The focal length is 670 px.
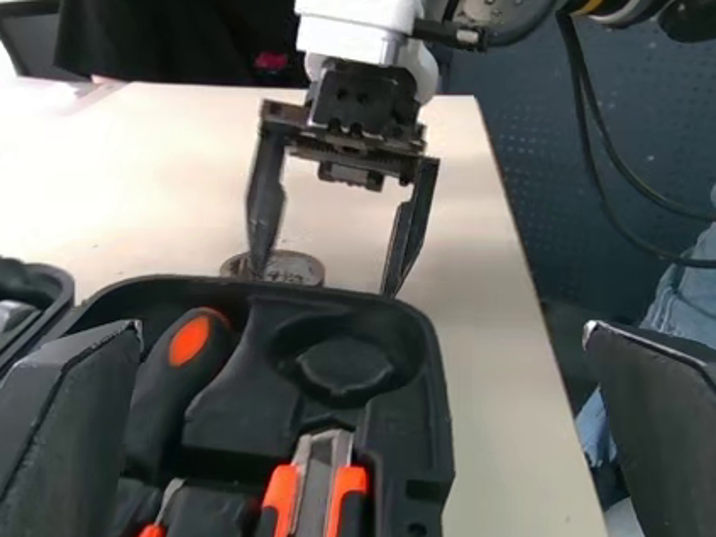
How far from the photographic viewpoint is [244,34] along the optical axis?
922 mm

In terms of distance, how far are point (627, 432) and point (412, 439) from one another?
114 millimetres

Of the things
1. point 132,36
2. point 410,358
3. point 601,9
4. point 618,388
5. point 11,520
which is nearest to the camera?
point 11,520

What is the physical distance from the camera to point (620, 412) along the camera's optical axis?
95mm

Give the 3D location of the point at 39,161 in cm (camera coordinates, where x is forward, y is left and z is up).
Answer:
(51.1, 24.9, 8.4)

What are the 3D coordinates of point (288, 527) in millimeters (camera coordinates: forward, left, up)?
(175, 19, -70)

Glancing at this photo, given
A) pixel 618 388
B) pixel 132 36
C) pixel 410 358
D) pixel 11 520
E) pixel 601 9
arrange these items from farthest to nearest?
1. pixel 132 36
2. pixel 601 9
3. pixel 410 358
4. pixel 618 388
5. pixel 11 520

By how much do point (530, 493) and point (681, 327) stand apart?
2.268 feet

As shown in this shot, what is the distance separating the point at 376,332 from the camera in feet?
0.867

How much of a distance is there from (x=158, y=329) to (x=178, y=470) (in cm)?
7.9

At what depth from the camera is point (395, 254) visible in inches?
12.17

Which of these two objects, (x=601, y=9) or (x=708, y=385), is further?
(x=601, y=9)

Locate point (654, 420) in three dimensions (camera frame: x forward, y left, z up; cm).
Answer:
(8.6, -3.7, -1.9)

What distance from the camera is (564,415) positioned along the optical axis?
0.835 feet

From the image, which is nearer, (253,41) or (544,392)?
(544,392)

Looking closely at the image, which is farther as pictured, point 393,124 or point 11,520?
point 393,124

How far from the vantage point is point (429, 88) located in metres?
0.320

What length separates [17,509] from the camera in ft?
0.190

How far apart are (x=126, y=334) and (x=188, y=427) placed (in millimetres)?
122

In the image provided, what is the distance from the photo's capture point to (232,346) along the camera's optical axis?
0.256 metres

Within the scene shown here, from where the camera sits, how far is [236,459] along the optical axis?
0.202 metres

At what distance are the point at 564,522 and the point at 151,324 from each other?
0.558 ft

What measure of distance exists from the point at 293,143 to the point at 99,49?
0.756m
